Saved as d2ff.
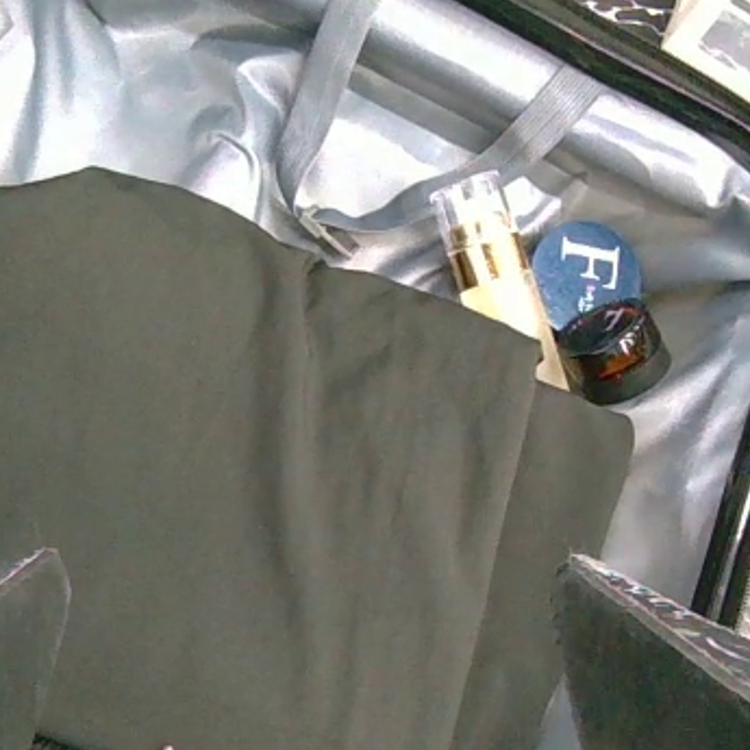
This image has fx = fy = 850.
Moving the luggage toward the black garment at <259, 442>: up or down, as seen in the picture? Down
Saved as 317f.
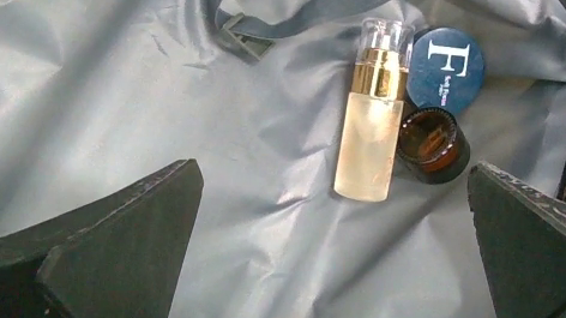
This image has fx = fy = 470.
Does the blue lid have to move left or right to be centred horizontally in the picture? Left
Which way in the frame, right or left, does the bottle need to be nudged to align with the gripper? Left
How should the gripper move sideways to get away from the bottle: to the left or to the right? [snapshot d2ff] Left
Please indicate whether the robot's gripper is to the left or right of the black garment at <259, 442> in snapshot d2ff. Right
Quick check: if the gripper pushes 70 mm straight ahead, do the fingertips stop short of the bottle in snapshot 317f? Yes
